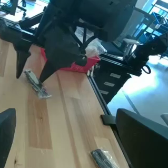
Input: The surface at <153, 1> farther than the wrapper at <37, 87> by? Measure in centimetres. Format: JSON
Output: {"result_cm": 362}
Input: In terms of depth, which comes first from the camera: the surface at <29, 97> or the surface at <75, 40>? Format: JSON
Output: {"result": "surface at <75, 40>"}
Input: delta depth the surface at <153, 29> vs the surface at <135, 94>? Measure in centimetres. Format: JSON
Output: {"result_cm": 127}
